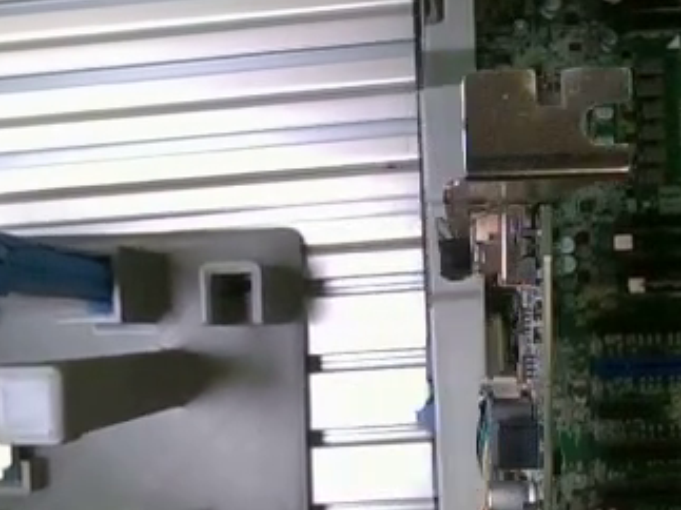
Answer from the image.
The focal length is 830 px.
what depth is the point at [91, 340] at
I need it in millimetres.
About 457 millimetres
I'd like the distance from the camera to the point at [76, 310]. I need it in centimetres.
About 44.8 centimetres
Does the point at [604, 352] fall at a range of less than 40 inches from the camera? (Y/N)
Y
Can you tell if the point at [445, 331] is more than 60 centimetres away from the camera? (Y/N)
N
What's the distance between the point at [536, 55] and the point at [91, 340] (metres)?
About 0.272 metres
